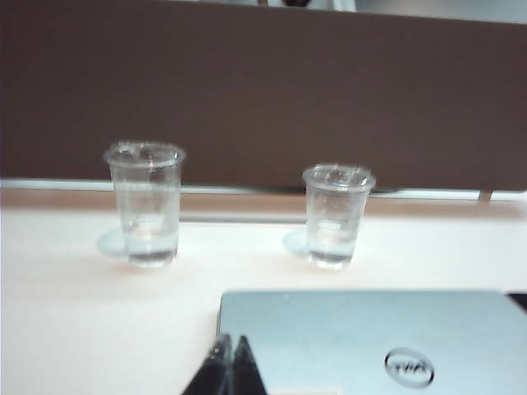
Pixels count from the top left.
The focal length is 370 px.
The cup located at x=145, y=168: nearer than 60 cm to the end effector's fingertips? Yes.
How far back from the lens is the laptop? (in centimeters) About 34.8 cm.
Tell me if the laptop is further right than the fingers. Yes.
